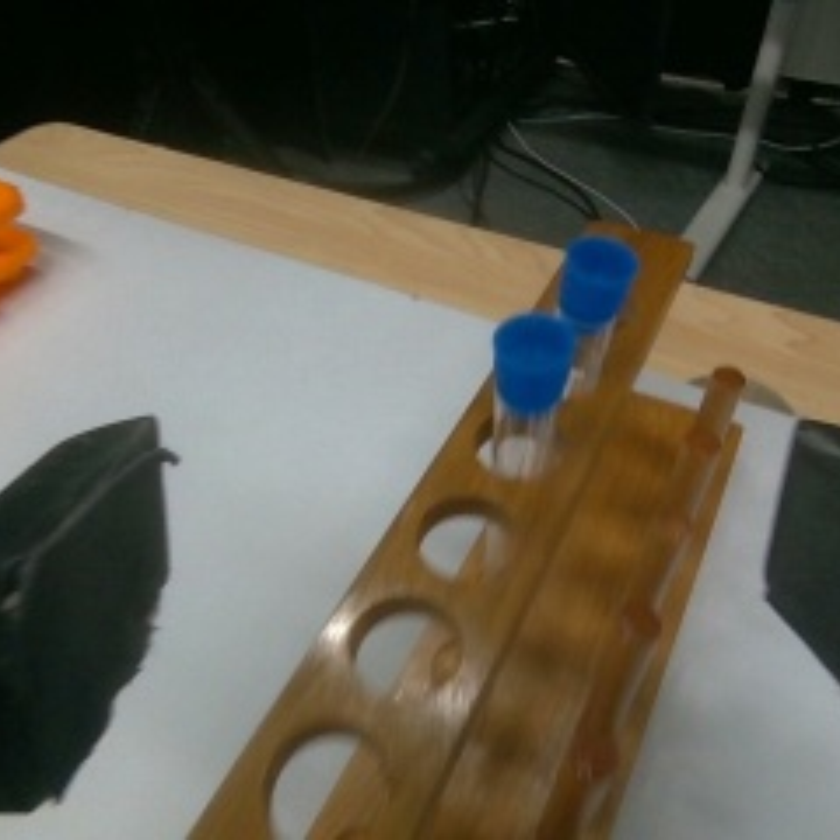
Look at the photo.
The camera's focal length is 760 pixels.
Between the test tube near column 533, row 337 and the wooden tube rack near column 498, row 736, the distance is 116 millimeters.
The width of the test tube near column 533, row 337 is 13 millimeters.
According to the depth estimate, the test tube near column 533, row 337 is 154 millimeters from the camera.
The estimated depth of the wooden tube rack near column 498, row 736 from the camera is 207 millimeters.
